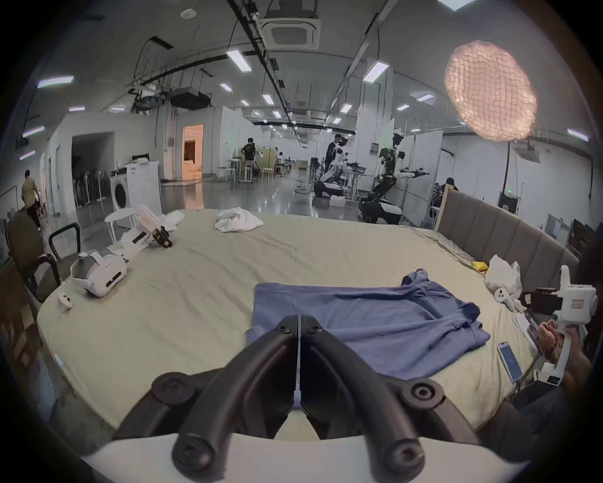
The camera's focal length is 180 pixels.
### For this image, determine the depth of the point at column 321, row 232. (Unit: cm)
The camera is 85.8cm from the point at column 321, row 232.

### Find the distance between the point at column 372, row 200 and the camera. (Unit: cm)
Approximately 267.5cm.

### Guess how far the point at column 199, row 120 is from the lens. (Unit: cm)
Roughly 506.9cm.

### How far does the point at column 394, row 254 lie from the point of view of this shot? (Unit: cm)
The camera is 71.8cm from the point at column 394, row 254.

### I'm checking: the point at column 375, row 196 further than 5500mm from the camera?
No

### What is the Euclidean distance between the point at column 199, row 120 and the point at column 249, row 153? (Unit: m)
About 2.610m apart.

